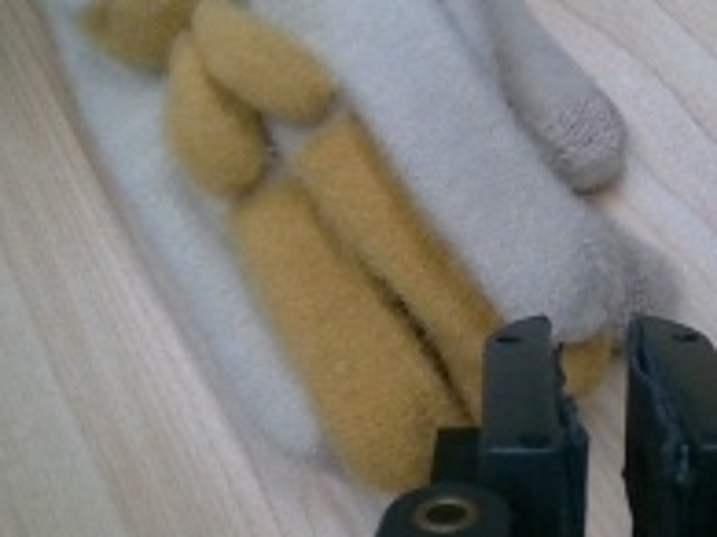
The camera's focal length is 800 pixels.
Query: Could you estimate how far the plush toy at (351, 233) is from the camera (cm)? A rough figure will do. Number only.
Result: 15
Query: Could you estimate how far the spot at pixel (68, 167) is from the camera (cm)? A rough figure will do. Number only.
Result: 20
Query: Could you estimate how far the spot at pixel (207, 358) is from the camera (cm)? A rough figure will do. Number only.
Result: 17
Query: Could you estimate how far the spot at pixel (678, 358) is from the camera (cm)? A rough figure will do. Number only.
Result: 9
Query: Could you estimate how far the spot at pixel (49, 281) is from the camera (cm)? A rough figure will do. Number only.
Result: 19
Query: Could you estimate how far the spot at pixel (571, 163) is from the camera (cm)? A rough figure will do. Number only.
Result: 16
